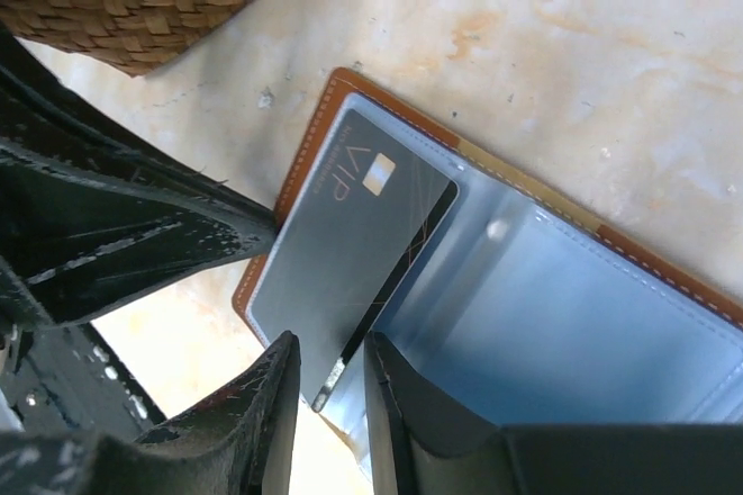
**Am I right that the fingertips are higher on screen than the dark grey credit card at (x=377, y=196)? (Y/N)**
N

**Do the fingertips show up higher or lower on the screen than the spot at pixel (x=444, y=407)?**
higher

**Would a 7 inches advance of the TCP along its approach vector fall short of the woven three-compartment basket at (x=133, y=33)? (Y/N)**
N

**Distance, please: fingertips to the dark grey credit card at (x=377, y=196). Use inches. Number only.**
1.8

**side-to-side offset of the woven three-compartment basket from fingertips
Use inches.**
left by 3.2

